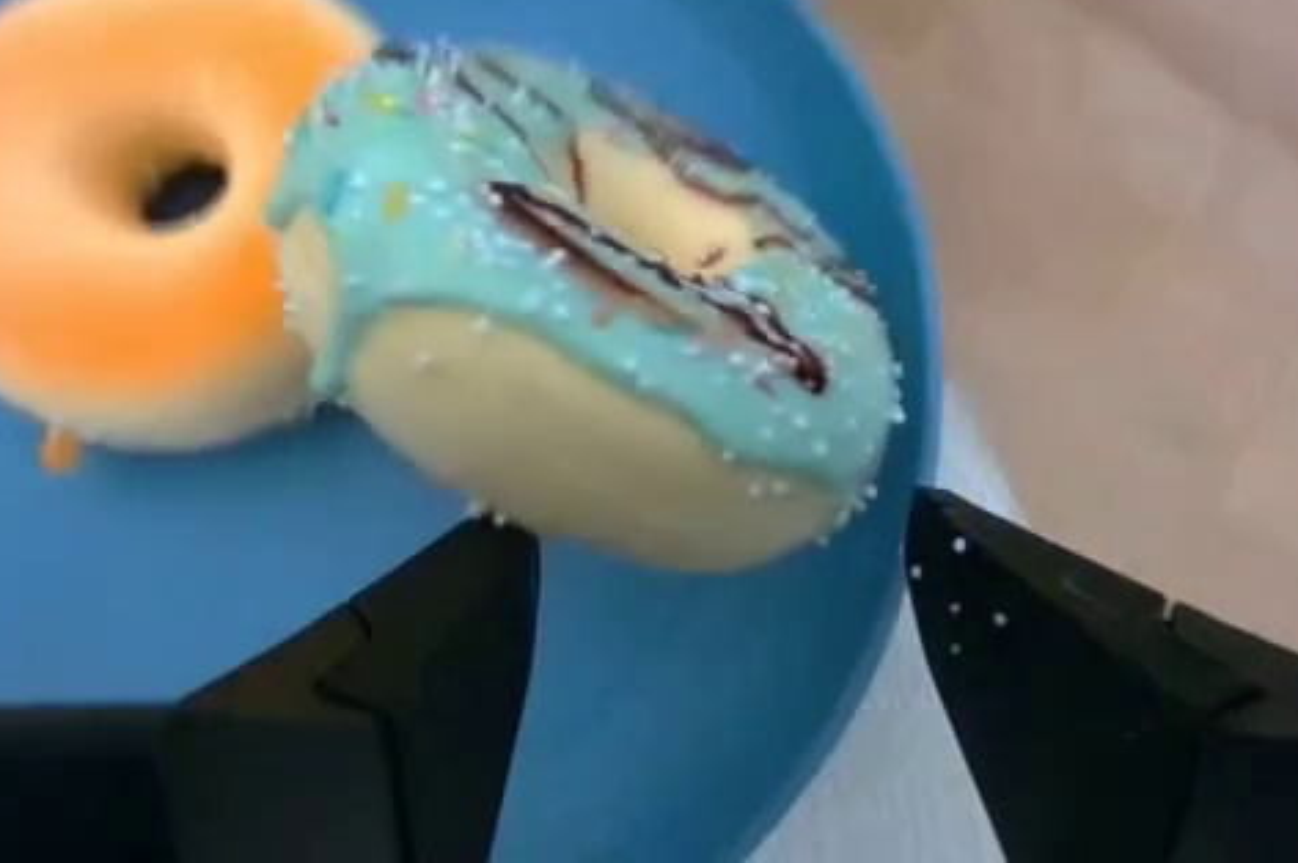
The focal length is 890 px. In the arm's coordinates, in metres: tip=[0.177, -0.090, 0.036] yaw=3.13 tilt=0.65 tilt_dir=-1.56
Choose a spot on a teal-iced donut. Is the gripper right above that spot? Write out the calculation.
Teal-iced donut: at (592, 287)
Going straight down, the gripper lands at: (726, 526)
Error right in the picture ~ -0.014 m
Error up in the picture ~ 0.017 m
Picture right, in the arm's axes = (cos(yaw), sin(yaw)) = (cos(3.13), sin(3.13)) = (-1.000, 0.012)
Picture up, in the arm's axes = (-sin(yaw), cos(yaw)) = (-0.012, -1.000)
Move = error right * picture right + error up * picture up = -0.014 * (-1.000, 0.012) + 0.017 * (-0.012, -1.000) = (0.014, -0.017) m
New position = tip + move = (0.177, -0.090) + (0.014, -0.017) = (0.191, -0.107) m
Distance to move = sqrt(0.014**2 + (-0.017)**2) = 0.022 m
Lined up (within 0.02 m)? 0.022 >= 0.02, so no
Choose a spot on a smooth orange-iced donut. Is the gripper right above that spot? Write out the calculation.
Smooth orange-iced donut: at (103, 188)
Going straight down, the gripper lands at: (726, 526)
Error right in the picture ~ -0.088 m
Error up in the picture ~ 0.048 m
Picture right, in the arm's axes = (cos(yaw), sin(yaw)) = (cos(3.13), sin(3.13)) = (-1.000, 0.012)
Picture up, in the arm's axes = (-sin(yaw), cos(yaw)) = (-0.012, -1.000)
Move = error right * picture right + error up * picture up = -0.088 * (-1.000, 0.012) + 0.048 * (-0.012, -1.000) = (0.087, -0.049) m
New position = tip + move = (0.177, -0.090) + (0.087, -0.049) = (0.264, -0.139) m
Distance to move = sqrt(0.087**2 + (-0.049)**2) = 0.100 m
Lined up (within 0.02 m)? 0.100 >= 0.02, so no
